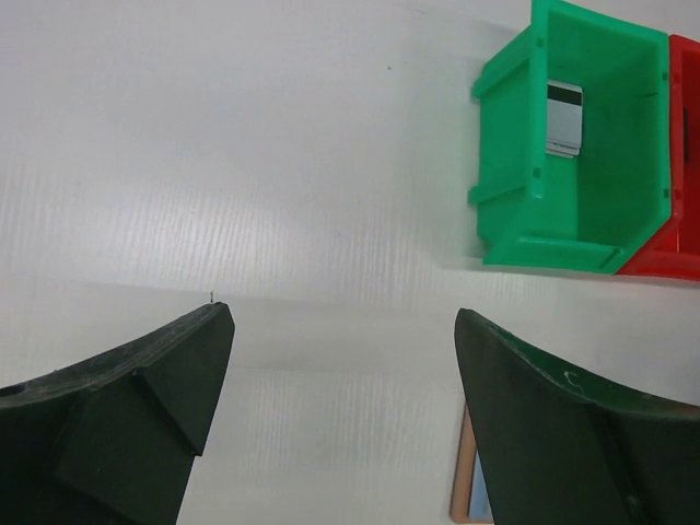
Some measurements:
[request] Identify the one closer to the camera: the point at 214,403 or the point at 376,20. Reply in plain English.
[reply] When the point at 214,403 and the point at 376,20 are compared by distance to the camera, the closer is the point at 214,403.
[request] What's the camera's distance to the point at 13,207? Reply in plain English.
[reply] The camera depth at the point at 13,207 is 25.9 cm.
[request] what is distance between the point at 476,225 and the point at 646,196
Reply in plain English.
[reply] Between the point at 476,225 and the point at 646,196, the distance is 12.3 cm.
